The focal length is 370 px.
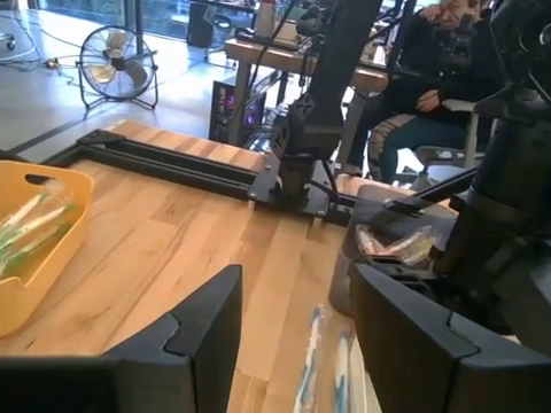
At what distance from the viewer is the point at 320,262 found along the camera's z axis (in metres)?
0.507

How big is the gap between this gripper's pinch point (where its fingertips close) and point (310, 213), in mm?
466

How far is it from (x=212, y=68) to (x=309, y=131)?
4258 mm

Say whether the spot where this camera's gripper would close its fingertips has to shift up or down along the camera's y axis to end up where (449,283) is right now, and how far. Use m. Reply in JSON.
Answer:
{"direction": "down", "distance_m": 0.035}

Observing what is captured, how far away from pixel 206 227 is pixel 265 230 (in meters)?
0.087

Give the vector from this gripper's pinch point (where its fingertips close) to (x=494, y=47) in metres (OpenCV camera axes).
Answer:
(0.123, -0.116, 0.115)

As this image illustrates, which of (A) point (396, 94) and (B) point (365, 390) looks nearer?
(B) point (365, 390)

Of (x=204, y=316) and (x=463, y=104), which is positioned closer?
(x=204, y=316)

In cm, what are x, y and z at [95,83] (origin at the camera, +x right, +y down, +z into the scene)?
(-149.1, -102.4, 304.7)

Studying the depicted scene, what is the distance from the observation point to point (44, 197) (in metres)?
0.439

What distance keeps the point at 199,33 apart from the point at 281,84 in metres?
1.771

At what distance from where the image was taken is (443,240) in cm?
51.1

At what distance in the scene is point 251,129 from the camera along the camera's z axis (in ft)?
8.262

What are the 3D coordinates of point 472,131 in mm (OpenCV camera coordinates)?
(999, -382, 1898)

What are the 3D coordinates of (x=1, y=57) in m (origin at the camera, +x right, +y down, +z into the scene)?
(-2.609, -1.417, 3.467)

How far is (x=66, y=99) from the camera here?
3.047m

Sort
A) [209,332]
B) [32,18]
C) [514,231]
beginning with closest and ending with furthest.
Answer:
1. [209,332]
2. [514,231]
3. [32,18]

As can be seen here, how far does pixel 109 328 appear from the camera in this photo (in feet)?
1.195

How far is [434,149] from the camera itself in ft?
6.715

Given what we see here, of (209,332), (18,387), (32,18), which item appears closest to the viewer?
(18,387)

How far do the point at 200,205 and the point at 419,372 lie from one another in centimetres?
52.8

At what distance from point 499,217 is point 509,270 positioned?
0.034m

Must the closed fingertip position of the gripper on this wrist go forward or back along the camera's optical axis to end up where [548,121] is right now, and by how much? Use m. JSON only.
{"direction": "forward", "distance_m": 0.099}

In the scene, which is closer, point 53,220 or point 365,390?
point 365,390

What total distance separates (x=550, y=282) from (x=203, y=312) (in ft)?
0.749

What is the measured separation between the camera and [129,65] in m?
3.121

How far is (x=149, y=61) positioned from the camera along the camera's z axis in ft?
10.604
